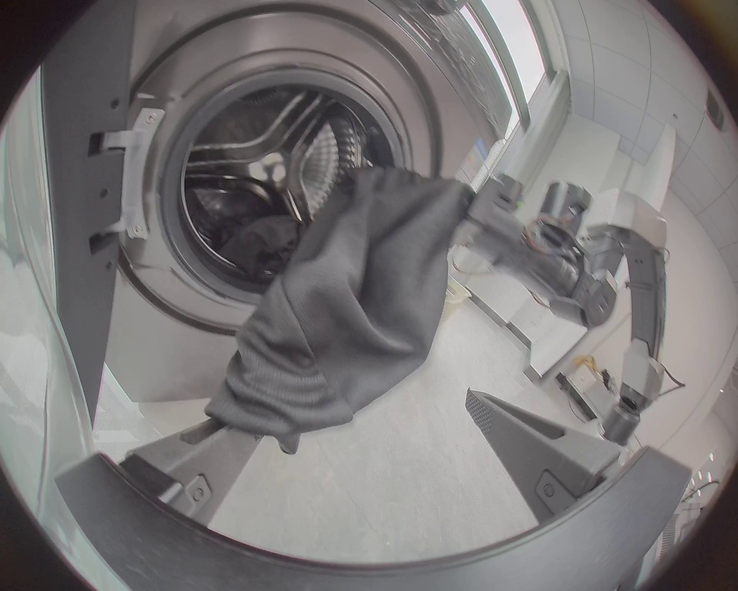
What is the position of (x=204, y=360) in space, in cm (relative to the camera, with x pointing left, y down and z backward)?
(29.1, 11.7, -27.9)

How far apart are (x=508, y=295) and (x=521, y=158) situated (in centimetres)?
145.4

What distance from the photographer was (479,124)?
0.244 metres

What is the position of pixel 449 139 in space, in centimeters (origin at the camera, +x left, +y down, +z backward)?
(-12.5, -24.0, -24.7)

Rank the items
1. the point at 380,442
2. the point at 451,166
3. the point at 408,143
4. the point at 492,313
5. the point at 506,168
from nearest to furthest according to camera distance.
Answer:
1. the point at 408,143
2. the point at 451,166
3. the point at 380,442
4. the point at 506,168
5. the point at 492,313

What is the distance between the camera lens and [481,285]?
2235mm

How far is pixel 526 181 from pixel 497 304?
139.2 centimetres

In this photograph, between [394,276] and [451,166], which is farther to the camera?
[451,166]

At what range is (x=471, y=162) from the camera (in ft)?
0.990

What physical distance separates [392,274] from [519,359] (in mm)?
2148

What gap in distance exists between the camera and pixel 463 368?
1001 mm

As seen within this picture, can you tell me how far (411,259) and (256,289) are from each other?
256 millimetres

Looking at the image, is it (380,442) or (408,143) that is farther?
(380,442)

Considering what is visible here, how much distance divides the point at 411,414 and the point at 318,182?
77.5cm

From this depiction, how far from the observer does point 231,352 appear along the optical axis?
0.999ft

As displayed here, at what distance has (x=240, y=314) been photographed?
274 mm

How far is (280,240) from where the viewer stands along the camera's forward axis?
316mm

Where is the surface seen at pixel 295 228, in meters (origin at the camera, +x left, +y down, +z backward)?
(0.132, -0.119, -0.335)

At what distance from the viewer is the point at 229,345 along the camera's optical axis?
0.293m

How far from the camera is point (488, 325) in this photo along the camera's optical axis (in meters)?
1.896

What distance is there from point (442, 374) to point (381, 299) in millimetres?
912

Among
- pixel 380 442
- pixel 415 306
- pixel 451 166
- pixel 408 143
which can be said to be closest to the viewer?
pixel 415 306

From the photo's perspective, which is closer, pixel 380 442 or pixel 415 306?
pixel 415 306
